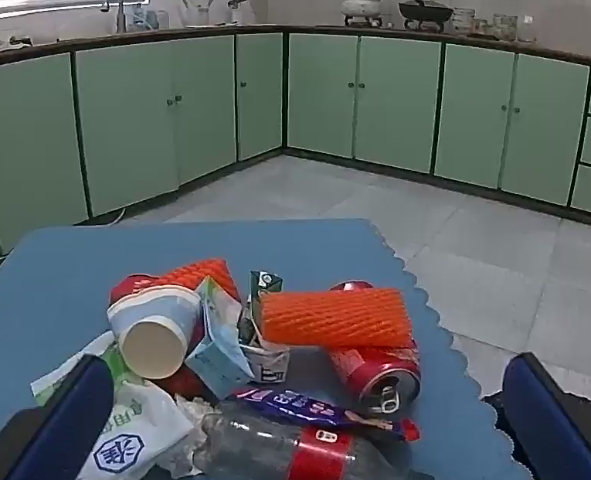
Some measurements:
Q1. what depth is the point at column 570, row 182 at
(in feet) A rough figure will do. Reply in plain English.
A1. In this image, the depth of the point at column 570, row 182 is roughly 7 feet.

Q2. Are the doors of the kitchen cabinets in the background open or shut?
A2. Shut

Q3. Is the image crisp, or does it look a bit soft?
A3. A bit soft and slightly grainy

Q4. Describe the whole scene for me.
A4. A pile of rubbish, including drink cans, a plastic bottle, cups, wrappers and orange netted foam, sits on a blue surface with a scalloped edge. Behind it is a kitchen with a pale tiled floor and a dark countertop holding jars and other kitchenware. Two dark gripper fingers reach in from the lower corners.

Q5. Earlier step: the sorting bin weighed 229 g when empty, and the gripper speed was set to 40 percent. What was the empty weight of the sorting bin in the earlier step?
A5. The empty sorting bin weighed 229 g.

Q6. please estimate depth for the point at column 508, row 167
(in feet) A rough figure will do. Reply in plain English.
A6. The range from the camera to the point at column 508, row 167 is 7 feet.

Q7. How much further from the camera does the point at column 477, row 222 appear to be than the paper cup at column 152, row 334? (in feet) A rough figure will do. Reply in plain English.
A7. The point at column 477, row 222 is more remote from the camera than the paper cup at column 152, row 334 by 5 feet.

